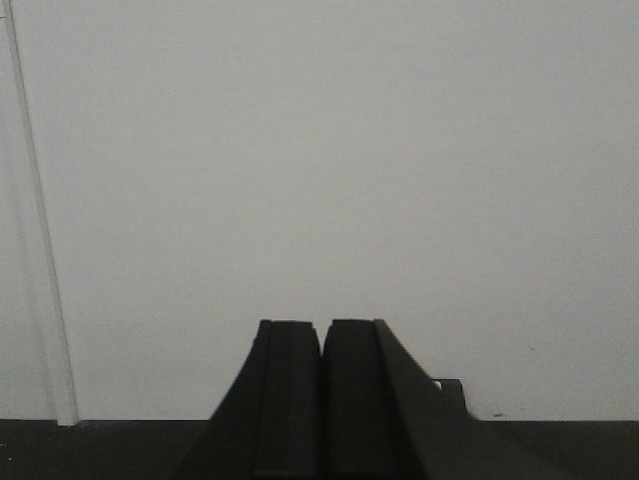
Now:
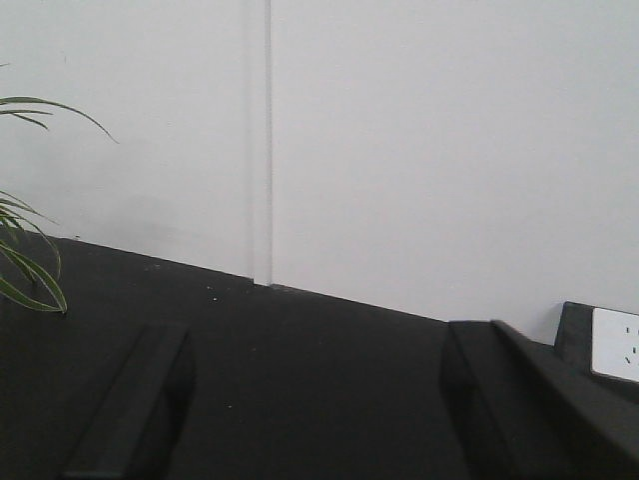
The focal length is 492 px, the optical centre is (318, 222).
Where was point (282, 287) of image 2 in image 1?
[91, 422]
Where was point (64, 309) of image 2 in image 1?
out of view
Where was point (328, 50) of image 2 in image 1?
[99, 184]
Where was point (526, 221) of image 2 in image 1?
[309, 312]
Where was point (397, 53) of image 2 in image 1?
[167, 182]
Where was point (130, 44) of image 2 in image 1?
out of view
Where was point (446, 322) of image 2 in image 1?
hidden
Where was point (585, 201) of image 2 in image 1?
[350, 288]
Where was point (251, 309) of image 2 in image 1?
[54, 460]
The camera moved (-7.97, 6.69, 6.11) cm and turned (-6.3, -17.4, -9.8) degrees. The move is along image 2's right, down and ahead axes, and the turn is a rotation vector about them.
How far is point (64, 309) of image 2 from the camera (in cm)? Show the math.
Match in image 1: out of view, so can't triangulate
Depth ≈ 69.5 cm
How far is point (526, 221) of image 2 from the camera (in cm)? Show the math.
Match in image 1: (309, 312)
Lens distortion: small
Without the rotation = (309, 312) rotated by (6.3, 17.4, 9.8) degrees = (450, 269)
Disparity in x = 450 - 526 = -76 px
Pixels from centre = 450 - 318 = 132 px
Depth = (focal length * move right - pixels from centre * move ahead) / disparity = (492 * (-7.97) - 132 * 6.11) / (-76) = (-3921.24 - 806.52) / (-76) = -4727.76 / (-76) = 62.2 cm
